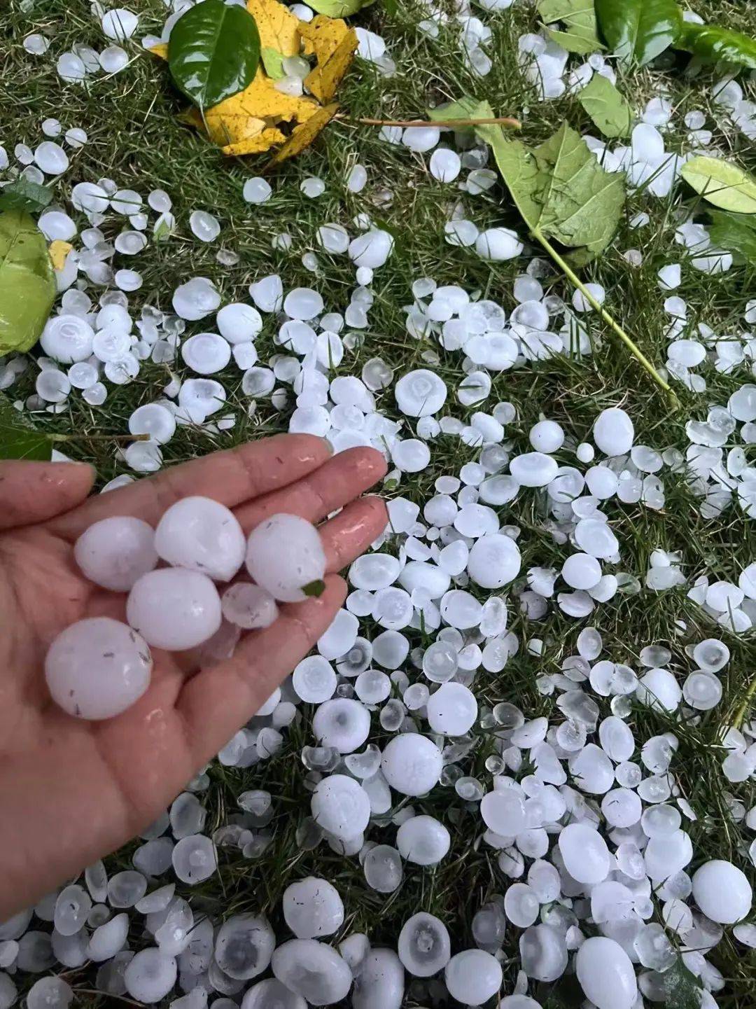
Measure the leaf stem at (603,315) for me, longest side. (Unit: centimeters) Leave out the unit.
8.3
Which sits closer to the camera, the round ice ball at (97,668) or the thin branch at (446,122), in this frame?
round ice ball
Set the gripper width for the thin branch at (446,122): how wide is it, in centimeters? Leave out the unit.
0.2
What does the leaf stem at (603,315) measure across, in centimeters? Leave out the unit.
0.3
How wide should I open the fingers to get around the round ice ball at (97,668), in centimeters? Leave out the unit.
2.6
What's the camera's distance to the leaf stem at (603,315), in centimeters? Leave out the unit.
40.2
